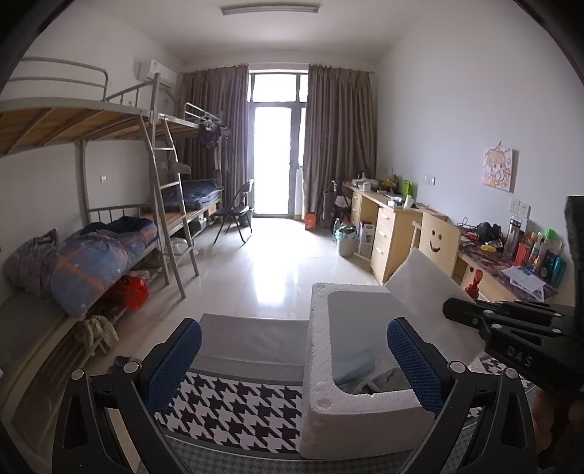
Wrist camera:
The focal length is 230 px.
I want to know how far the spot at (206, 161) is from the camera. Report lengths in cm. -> 323.5 cm
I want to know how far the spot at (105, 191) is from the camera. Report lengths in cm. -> 177.6 cm
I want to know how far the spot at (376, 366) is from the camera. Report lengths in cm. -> 26.5 cm
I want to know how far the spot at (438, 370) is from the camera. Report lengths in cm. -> 6.4 cm
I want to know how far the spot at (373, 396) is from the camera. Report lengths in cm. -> 13.5 cm
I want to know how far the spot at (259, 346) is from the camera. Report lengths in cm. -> 37.8 cm
